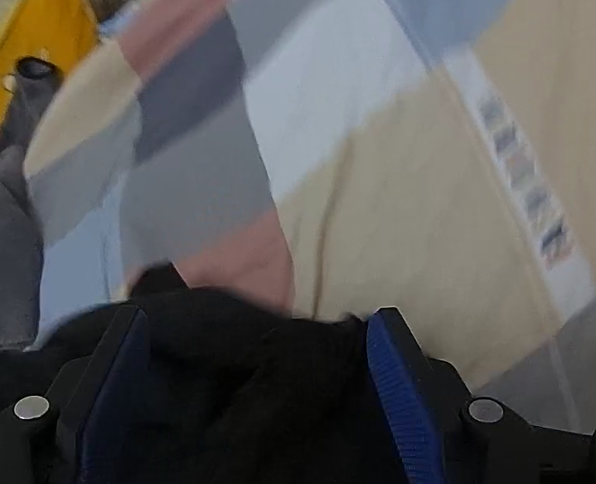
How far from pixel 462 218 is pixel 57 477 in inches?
11.45

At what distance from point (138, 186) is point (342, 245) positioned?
0.284 m

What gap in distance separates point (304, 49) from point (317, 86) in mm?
54

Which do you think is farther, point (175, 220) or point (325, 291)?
point (175, 220)

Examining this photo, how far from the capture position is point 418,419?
0.084 m

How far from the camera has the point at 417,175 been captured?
1.120 ft

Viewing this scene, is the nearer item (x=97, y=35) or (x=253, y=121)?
(x=253, y=121)

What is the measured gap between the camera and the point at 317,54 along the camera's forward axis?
437 mm

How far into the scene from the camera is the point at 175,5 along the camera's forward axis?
60.8 centimetres

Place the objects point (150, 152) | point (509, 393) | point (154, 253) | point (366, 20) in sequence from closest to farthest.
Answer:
point (509, 393), point (366, 20), point (154, 253), point (150, 152)

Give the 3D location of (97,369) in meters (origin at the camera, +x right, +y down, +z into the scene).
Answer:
(-0.039, 0.026, 0.086)

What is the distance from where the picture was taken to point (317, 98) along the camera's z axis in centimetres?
42.5

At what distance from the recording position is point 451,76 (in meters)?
0.353

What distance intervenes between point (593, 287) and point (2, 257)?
69.1cm

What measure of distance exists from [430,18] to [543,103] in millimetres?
138

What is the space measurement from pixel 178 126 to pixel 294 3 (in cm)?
19.9

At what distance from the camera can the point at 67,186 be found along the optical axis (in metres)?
0.641

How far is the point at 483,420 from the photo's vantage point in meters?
0.077

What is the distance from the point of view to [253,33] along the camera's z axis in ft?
1.679

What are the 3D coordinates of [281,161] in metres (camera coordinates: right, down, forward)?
(-0.015, -0.073, 0.429)

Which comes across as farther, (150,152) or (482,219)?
(150,152)

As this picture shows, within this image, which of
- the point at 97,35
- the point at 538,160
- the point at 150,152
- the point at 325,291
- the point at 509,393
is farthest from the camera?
the point at 97,35

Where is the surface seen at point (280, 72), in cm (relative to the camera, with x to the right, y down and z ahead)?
(-1.6, -17.3, 46.4)
